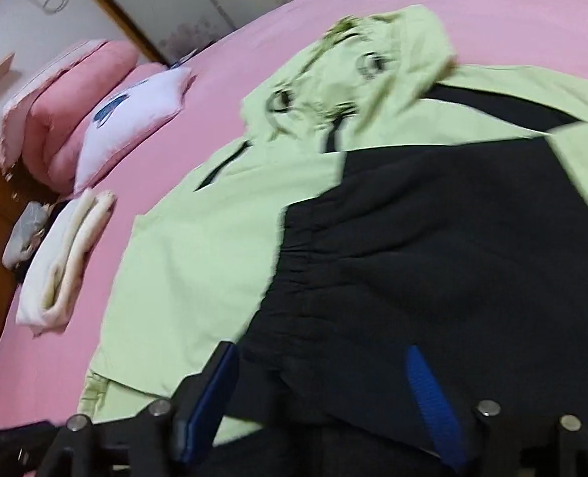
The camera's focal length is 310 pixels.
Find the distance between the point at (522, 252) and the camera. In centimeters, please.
12.8 cm
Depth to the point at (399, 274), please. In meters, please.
0.154 m
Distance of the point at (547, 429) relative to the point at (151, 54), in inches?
105.4 in
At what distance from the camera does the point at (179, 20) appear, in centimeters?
170.8 cm
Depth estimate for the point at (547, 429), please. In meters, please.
0.049 m
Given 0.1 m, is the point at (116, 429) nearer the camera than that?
yes
